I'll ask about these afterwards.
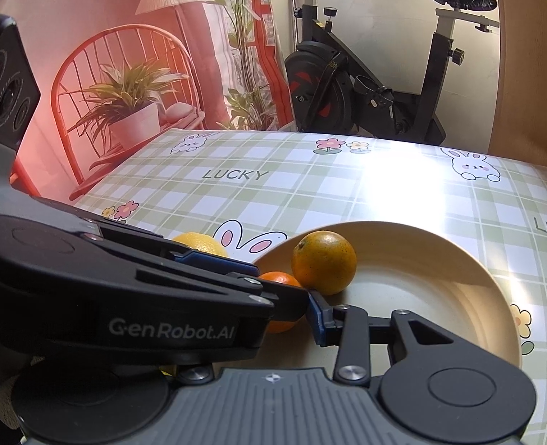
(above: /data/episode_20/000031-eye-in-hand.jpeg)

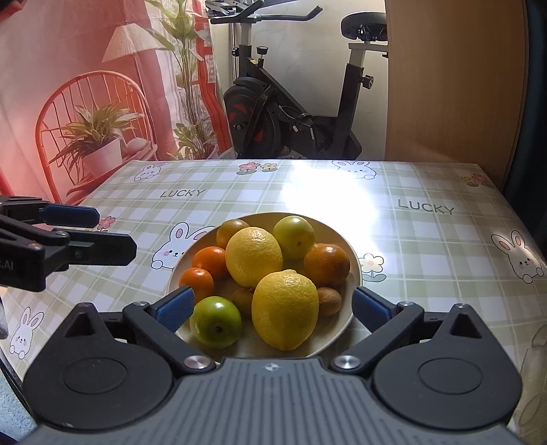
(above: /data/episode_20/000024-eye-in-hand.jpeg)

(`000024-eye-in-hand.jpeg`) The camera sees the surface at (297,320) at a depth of 176 mm.
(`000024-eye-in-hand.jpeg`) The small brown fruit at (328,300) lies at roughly 205 mm from the camera.
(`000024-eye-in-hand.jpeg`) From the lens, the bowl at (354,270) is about 232 mm away.
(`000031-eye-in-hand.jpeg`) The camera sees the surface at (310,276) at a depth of 160 mm.
